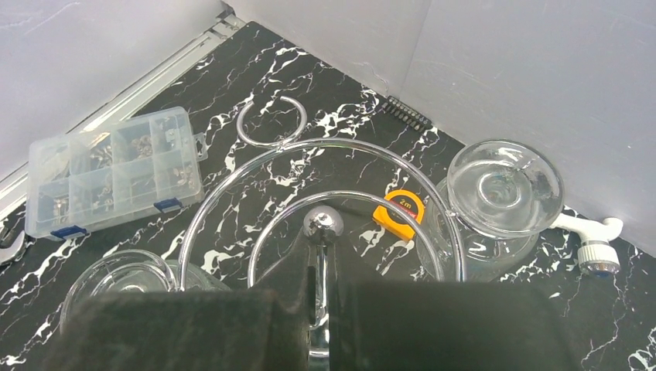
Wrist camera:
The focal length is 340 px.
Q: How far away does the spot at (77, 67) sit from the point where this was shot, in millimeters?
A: 504 millimeters
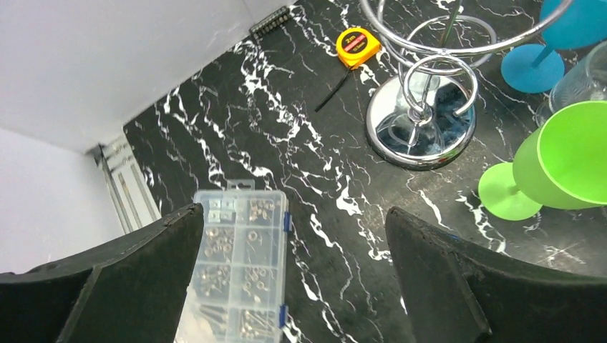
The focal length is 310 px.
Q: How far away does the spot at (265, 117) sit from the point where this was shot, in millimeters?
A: 499 millimeters
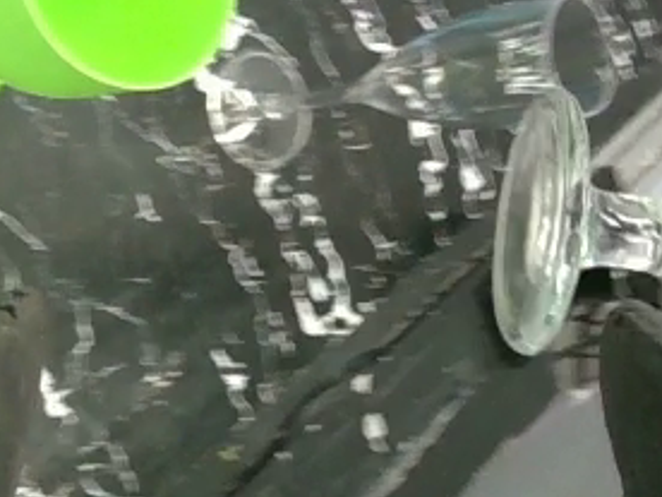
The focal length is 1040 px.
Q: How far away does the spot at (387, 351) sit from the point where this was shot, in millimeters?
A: 661 millimeters
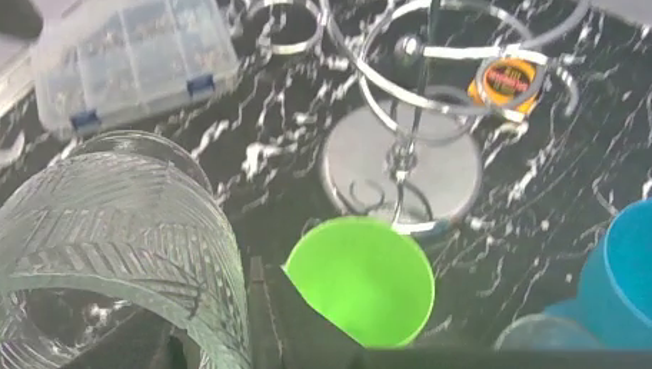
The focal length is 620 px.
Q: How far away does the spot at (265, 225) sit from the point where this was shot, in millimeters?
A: 556 millimeters
